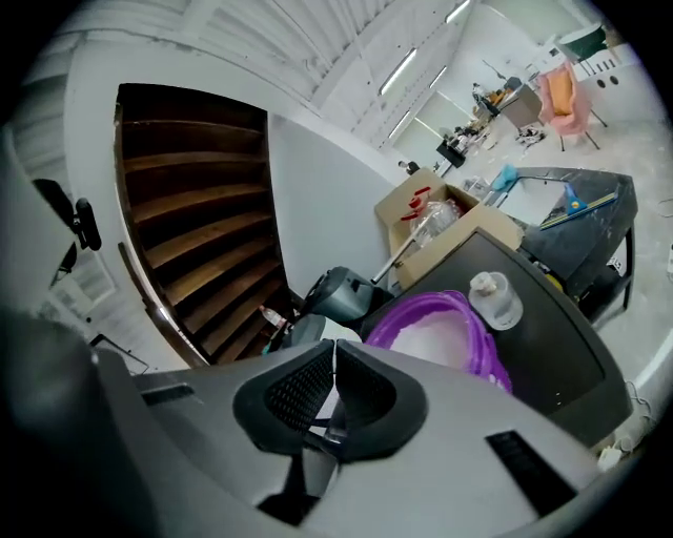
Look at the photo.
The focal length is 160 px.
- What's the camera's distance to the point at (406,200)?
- 1.13 metres.
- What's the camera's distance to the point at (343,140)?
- 1.40 metres.
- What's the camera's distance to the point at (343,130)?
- 1.80 metres.
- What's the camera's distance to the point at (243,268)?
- 1.40 metres.
